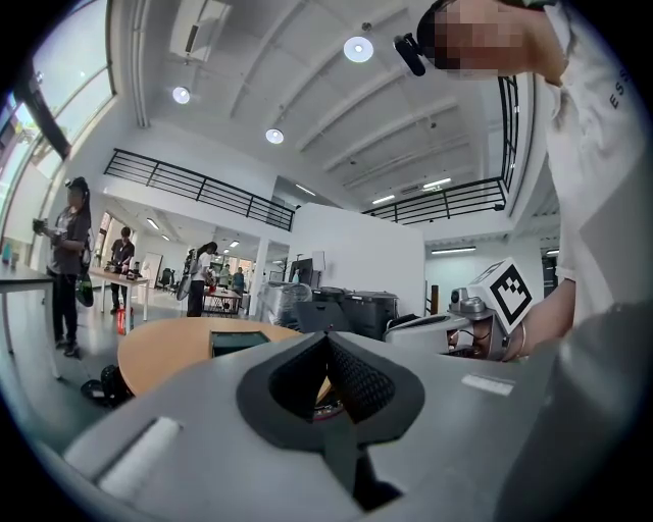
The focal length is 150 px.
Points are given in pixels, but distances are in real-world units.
### Between the spot at (213, 303) and the spot at (379, 362), what's the distance? A rough figure will do. Spell it out.
Five hundred seventy-four centimetres.

### Depth ordering question: the spot at (315, 211) in front of the spot at (277, 174) relative to the camera? Yes or no?
Yes.

### What is the distance between the camera and the spot at (213, 303)? A rough figure will do. Spell it out.
Four hundred twenty-four centimetres.

### Give me the range from the camera to the spot at (425, 222). A rough figure will do. Spell it out.
Three hundred sixty-six centimetres.

### Check if the spot at (311, 240) is closer to camera than the spot at (380, 150). Yes or no?
Yes.

### How far is the spot at (379, 362) from where the picture was taken? A rough figure will do. Spell it out.
Six centimetres.

### How far are the spot at (277, 174) and the spot at (425, 222) from each other? A rough figure will do. Spell it out.
Four hundred ninety-seven centimetres.

